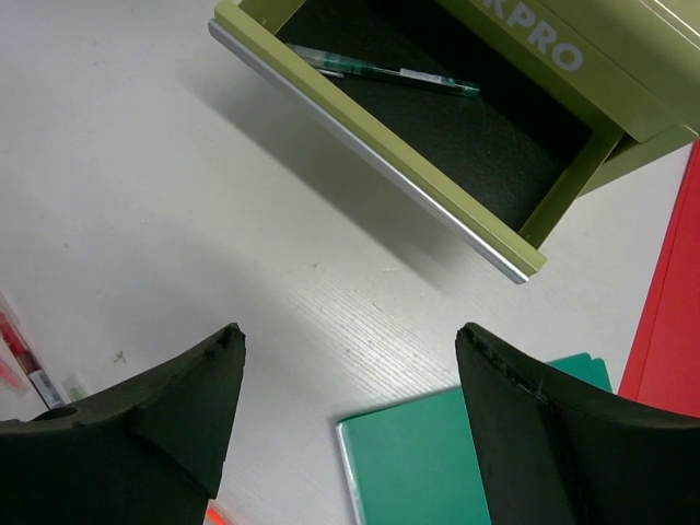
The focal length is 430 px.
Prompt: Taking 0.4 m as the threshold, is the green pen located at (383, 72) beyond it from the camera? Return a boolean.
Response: False

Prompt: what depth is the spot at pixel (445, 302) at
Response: 0.369 m

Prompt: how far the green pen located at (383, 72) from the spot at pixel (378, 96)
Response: 0.016 m

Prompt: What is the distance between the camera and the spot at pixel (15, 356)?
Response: 0.322 m

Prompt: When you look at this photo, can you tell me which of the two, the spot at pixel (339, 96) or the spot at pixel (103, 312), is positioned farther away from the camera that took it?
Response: The spot at pixel (103, 312)

